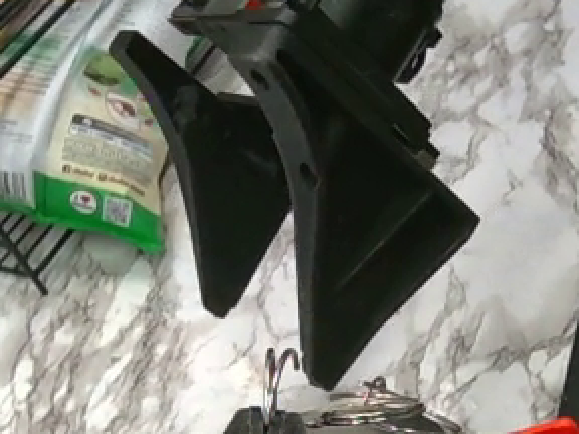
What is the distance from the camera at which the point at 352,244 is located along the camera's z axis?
10.36 inches

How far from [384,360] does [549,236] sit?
5.49 inches

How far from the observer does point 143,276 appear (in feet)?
1.819

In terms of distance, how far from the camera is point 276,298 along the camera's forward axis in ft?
1.698

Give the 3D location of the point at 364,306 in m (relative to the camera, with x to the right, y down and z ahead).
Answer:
(0.026, 0.031, 0.273)

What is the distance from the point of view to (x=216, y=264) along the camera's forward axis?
33.9 cm

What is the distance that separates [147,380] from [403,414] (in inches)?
13.74

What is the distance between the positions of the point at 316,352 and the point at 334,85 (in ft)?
0.303

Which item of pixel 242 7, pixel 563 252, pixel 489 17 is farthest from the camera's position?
pixel 489 17

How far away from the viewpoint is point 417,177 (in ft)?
0.848

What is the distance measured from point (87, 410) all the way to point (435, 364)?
217mm

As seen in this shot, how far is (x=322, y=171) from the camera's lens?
244 millimetres

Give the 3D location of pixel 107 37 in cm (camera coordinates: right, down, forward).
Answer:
(-12.9, -12.5, 58.1)

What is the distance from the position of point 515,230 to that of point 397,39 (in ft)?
0.879

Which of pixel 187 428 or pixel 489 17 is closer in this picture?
pixel 187 428

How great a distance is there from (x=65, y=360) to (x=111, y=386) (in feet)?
0.143

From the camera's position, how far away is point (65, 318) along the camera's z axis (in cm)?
54.1

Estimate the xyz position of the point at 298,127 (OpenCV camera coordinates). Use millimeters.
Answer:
(3, -25, 236)

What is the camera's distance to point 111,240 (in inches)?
23.13

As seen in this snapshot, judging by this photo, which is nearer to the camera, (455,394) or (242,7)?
(242,7)

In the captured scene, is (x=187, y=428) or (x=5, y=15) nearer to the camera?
(x=187, y=428)

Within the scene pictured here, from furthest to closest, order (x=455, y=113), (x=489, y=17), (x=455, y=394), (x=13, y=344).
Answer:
(x=489, y=17) > (x=455, y=113) > (x=13, y=344) > (x=455, y=394)

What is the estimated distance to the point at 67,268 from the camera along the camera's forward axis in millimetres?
576
